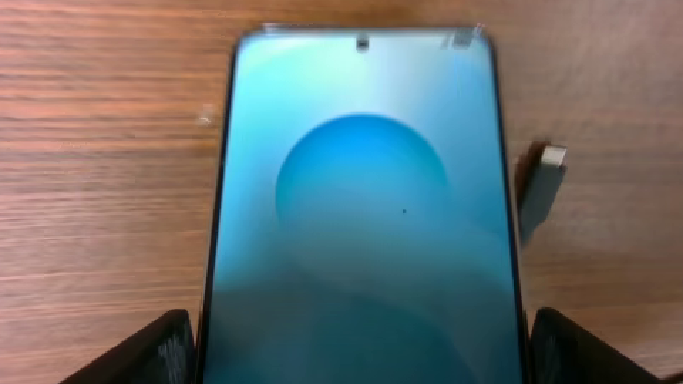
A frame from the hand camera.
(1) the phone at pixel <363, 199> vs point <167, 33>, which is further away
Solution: Point <167, 33>.
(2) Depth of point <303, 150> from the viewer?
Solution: 8.8 centimeters.
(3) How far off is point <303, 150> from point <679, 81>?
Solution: 14.7 centimeters.
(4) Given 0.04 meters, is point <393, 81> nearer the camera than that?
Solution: No.
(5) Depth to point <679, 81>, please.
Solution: 15.5 centimeters.
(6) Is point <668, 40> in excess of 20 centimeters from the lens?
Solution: No.
